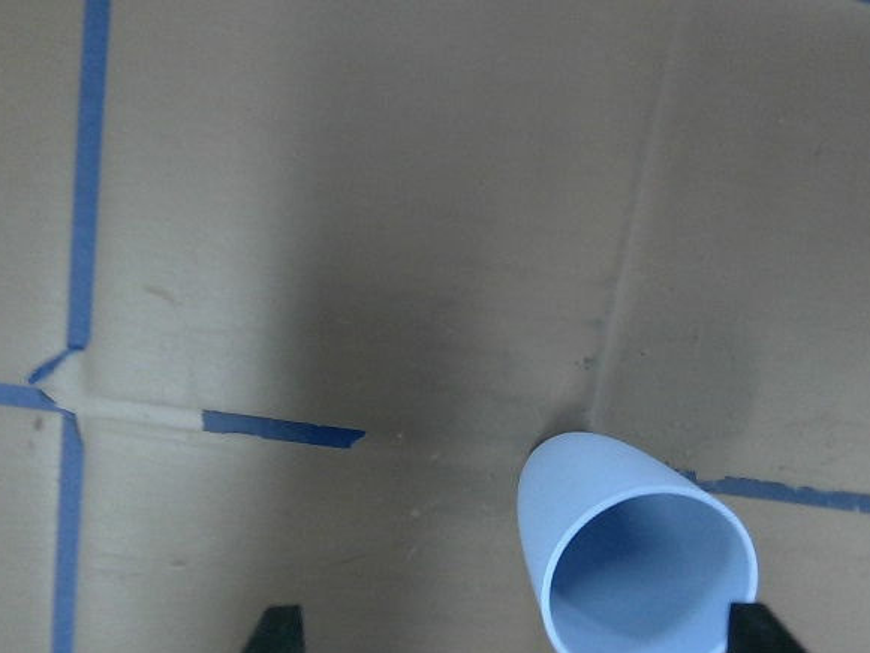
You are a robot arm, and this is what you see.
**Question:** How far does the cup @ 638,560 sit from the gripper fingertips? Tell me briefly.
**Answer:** The straight-line distance between the gripper tips and the cup @ 638,560 is 180 mm.

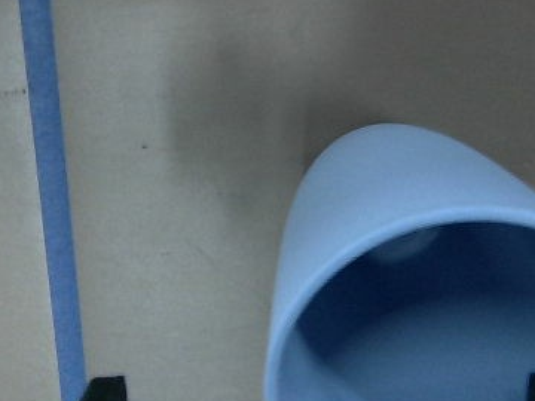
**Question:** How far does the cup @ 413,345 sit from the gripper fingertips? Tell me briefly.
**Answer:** The straight-line distance between the gripper tips and the cup @ 413,345 is 48 mm.

